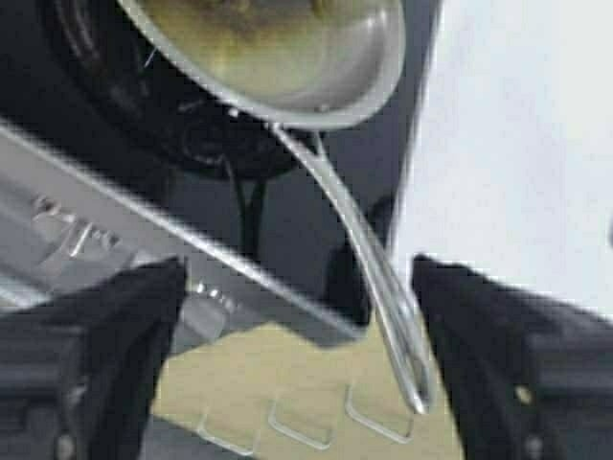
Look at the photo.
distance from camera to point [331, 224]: 379 millimeters
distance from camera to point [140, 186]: 301 millimeters
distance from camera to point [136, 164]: 301 millimeters
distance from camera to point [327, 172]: 324 millimeters
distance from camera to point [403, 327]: 294 millimeters
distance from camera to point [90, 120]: 292 millimeters
